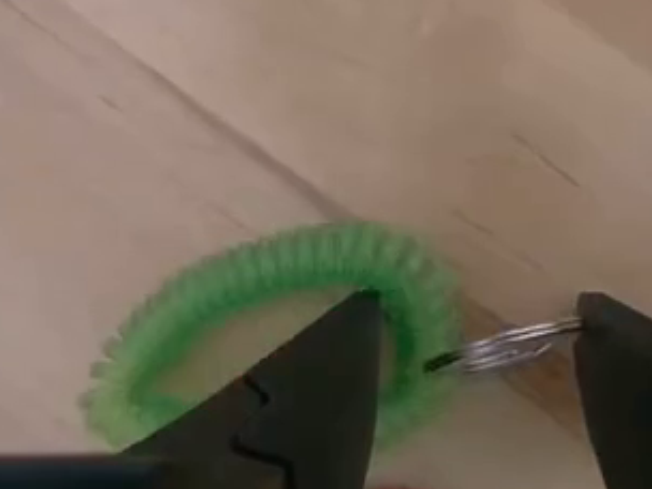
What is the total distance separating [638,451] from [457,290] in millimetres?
39

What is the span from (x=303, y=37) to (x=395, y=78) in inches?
0.65

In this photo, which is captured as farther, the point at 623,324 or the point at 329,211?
the point at 329,211

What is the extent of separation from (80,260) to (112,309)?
0.033 ft

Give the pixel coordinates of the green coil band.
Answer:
[271, 324]

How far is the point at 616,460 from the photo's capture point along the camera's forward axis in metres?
0.09

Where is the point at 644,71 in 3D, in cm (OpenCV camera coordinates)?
(5.0, -2.7, 10.1)

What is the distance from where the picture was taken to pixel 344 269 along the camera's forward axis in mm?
110

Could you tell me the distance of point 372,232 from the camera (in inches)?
4.43

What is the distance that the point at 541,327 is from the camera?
10.8cm

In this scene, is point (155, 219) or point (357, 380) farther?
point (155, 219)

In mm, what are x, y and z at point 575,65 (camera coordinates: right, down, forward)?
(39, -28, 103)

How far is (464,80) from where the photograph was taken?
10.8cm

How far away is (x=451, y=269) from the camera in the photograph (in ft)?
0.36

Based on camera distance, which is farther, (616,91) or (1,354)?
(1,354)

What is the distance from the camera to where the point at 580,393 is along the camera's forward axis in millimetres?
103

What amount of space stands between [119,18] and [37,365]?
61mm

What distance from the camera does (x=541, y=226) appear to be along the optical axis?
0.11 m
